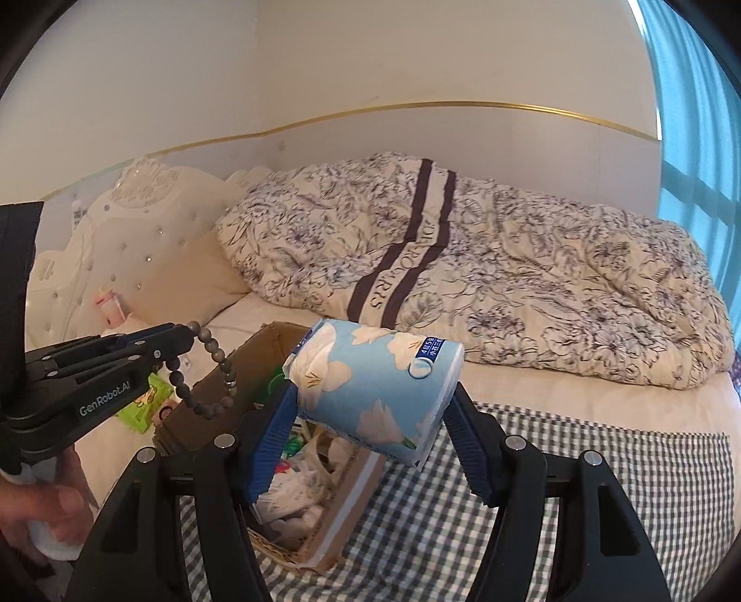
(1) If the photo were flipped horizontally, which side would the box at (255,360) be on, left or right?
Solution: right
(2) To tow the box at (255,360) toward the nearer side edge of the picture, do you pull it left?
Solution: yes
